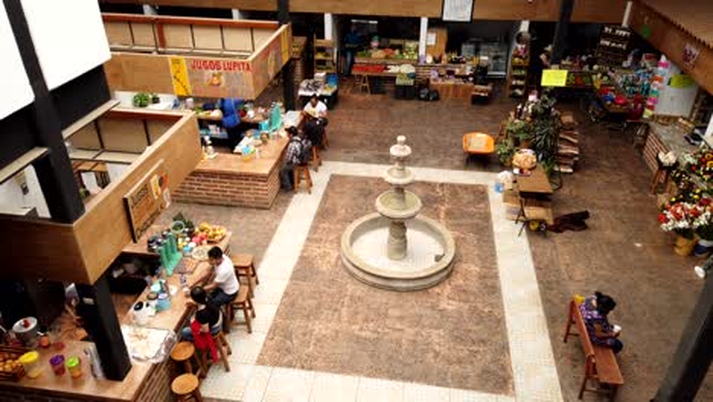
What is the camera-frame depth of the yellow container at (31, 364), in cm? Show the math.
Edge pixels: (31, 350), (31, 378)
True size parallel to the image plane: about 35.5 cm
Size in the image = 378 - 350 = 28 px
Focal length: about 530 px
Depth = focal length * true size / size in the image = 530 * 35.5 / 28 = 672.0 cm
